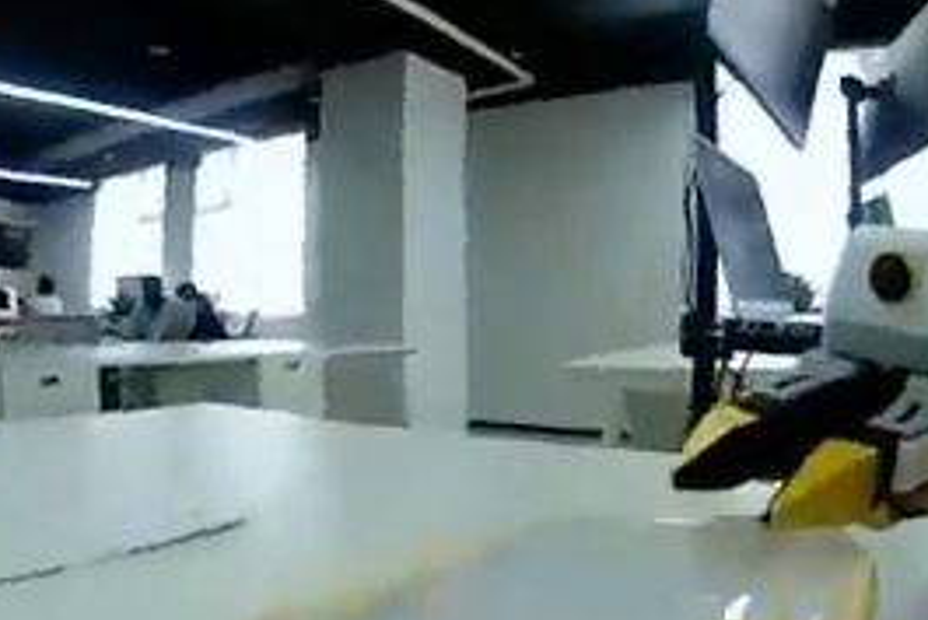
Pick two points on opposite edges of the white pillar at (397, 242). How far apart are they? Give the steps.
Real span ≈ 102.7 cm
Opposite edges: (309, 244), (464, 242)
Apparent span = √((464 − 309)² + (244 − 242)²) = 155 px
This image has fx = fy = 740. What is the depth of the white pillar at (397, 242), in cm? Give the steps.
Depth = focal length × real span / apparent span = 740 × 102.7 / 155 = 490.3 cm
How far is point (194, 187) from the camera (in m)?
6.07
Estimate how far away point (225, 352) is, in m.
2.99
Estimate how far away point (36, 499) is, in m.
0.51
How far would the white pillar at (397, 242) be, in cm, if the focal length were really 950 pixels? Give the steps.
Depth = focal length × real span / apparent span = 950 × 102.7 / 155 = 629.5 cm
